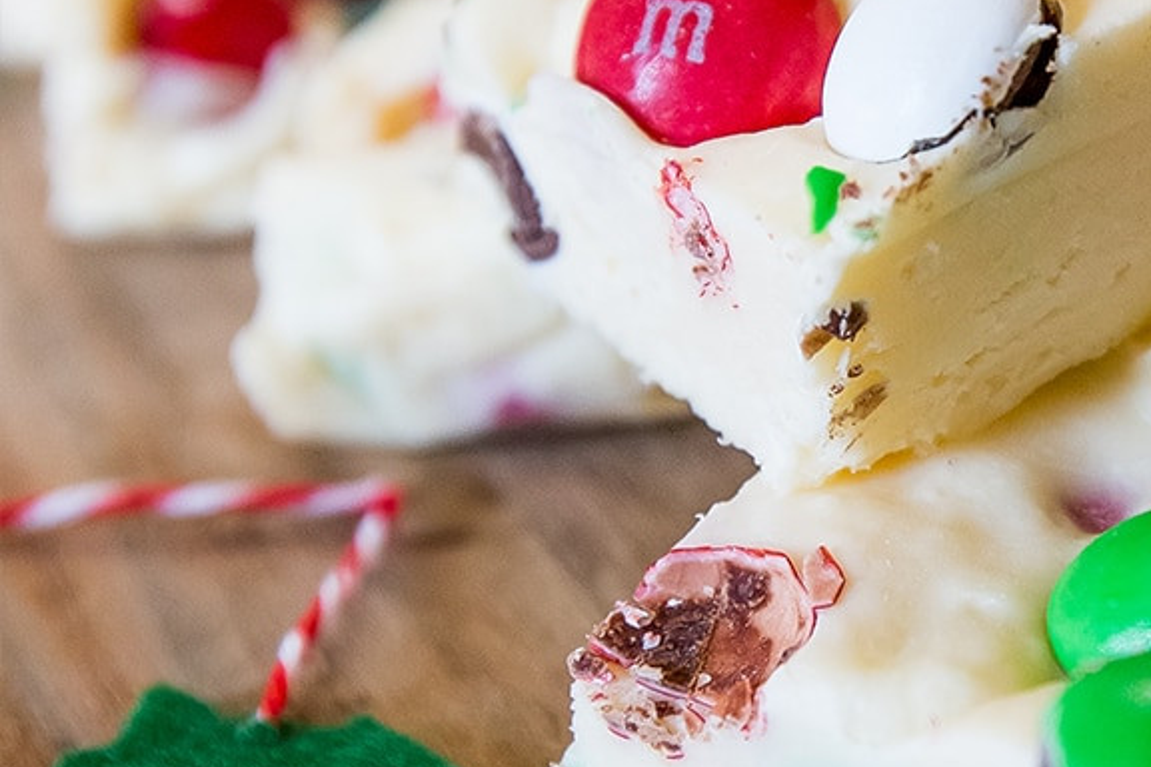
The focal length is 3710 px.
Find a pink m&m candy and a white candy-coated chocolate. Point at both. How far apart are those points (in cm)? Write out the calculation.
Pink m&m candy: pixel (710, 34), depth ≈ 18.5 cm
White candy-coated chocolate: pixel (932, 50), depth ≈ 17.6 cm
Offset in the image plane ≈ 1.1 cm
Depth offset = 18.5 − 17.6 = 0.9 cm
Distance = √(offset in the image plane² + depth offset²) = √(1.1² + 0.9²) = 1.4 cm
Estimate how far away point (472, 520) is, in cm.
21.8
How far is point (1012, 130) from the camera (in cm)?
17.7
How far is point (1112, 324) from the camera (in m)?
0.189
